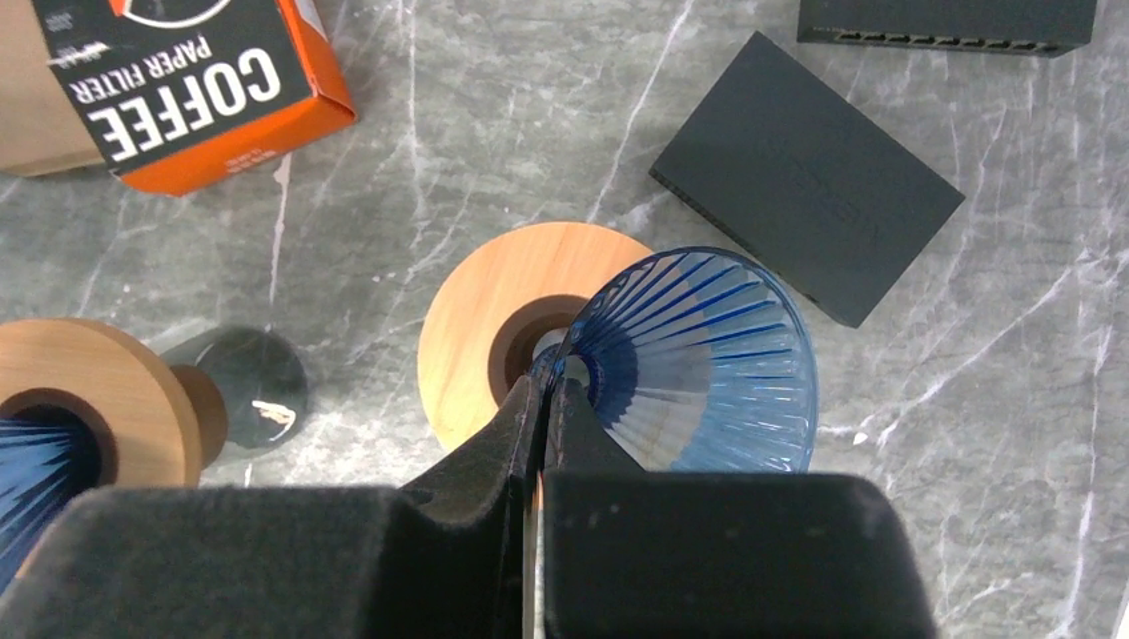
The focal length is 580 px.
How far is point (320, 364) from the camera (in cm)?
38.9
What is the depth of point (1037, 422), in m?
0.374
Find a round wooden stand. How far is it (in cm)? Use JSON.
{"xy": [519, 286], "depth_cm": 23.4}
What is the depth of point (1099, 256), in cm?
36.2
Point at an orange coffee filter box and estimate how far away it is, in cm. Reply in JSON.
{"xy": [201, 80], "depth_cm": 32.0}
